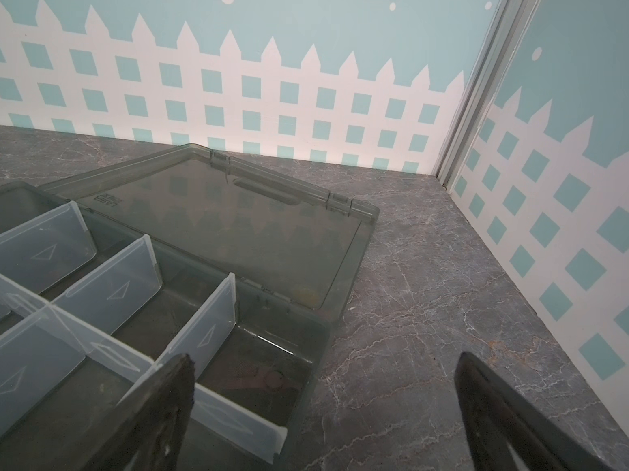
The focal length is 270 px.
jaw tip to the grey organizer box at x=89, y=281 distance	162 mm
